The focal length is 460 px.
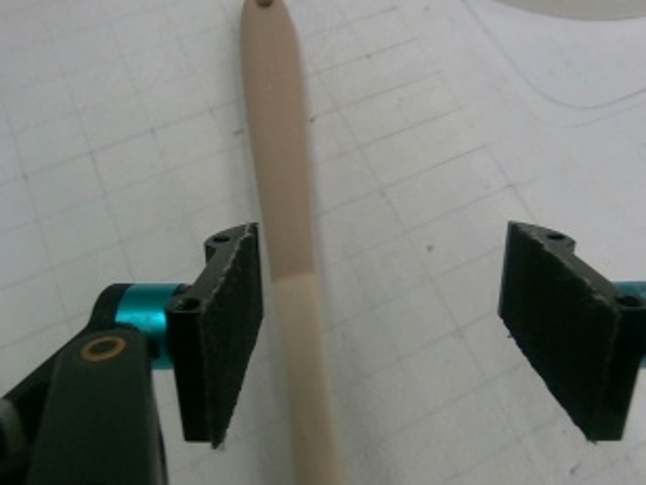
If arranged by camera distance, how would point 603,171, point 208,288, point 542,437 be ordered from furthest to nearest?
point 603,171 → point 542,437 → point 208,288

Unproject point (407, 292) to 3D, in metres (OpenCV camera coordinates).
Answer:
(0.030, 0.018, 0.162)

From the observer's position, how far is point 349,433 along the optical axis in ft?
0.478

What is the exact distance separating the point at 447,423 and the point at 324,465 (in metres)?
0.043

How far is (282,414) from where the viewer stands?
147mm

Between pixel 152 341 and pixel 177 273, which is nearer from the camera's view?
pixel 152 341

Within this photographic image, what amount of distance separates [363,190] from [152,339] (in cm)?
11.4

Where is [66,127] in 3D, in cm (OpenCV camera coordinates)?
(-9.8, -4.4, 17.6)

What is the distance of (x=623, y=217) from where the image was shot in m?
0.175

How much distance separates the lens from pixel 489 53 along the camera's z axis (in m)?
0.198

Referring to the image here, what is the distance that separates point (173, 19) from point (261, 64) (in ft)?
0.155

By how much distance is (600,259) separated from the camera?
6.65 inches

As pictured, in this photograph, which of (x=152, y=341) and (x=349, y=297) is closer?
(x=152, y=341)

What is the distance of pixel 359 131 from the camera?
0.184 metres

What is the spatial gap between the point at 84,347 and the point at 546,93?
19.9 centimetres

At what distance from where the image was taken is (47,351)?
15.2 cm

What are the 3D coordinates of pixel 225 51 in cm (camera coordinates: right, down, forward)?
(-4.0, -7.9, 18.9)

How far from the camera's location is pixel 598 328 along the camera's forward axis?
0.070 metres

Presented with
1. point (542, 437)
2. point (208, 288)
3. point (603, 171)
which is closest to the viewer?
point (208, 288)

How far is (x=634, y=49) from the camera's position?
0.203m

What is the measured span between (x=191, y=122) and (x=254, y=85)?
29 mm

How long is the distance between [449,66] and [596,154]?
2.81 inches
